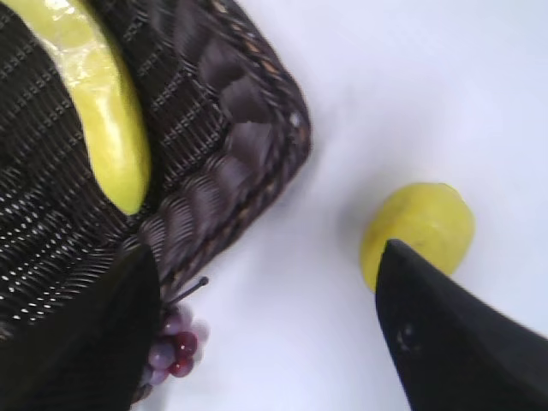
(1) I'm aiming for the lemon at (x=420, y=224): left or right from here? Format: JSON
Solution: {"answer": "right"}
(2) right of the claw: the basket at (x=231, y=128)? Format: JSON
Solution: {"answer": false}
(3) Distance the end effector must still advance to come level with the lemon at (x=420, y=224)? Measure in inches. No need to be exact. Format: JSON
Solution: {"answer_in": 4}
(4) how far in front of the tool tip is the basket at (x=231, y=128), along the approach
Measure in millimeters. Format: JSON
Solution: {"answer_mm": 151}
